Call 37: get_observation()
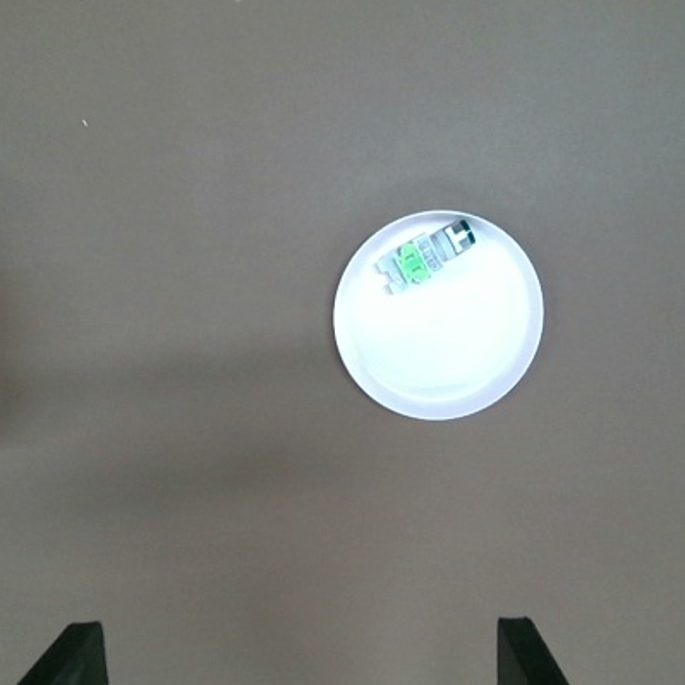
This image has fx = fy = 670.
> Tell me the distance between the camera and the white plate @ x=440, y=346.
~605 millimetres.
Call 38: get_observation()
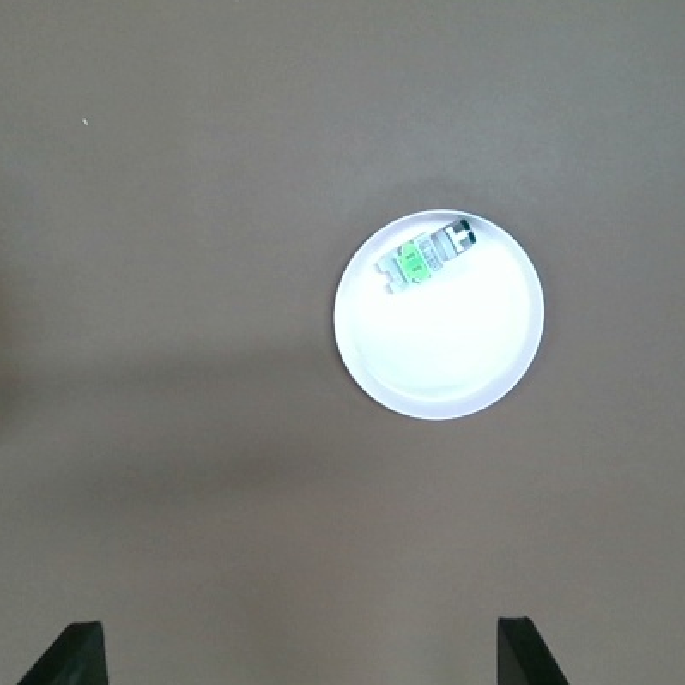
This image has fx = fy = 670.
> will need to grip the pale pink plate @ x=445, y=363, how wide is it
~184 millimetres.
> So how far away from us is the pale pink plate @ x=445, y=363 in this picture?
~607 millimetres.
